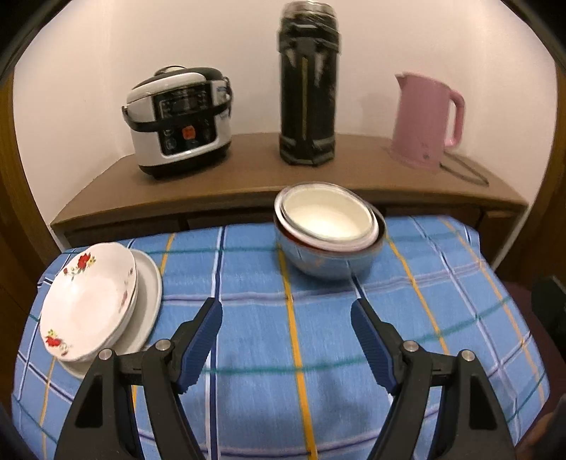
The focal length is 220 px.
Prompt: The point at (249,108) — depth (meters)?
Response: 0.558 meters.

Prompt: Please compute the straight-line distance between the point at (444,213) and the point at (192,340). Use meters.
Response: 0.500 meters.

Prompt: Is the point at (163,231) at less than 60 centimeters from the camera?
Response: Yes.

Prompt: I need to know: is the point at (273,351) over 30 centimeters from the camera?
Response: No.

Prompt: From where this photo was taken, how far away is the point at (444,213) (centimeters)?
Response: 37.8 centimeters.

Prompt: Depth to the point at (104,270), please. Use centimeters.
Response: 21.9 centimeters.

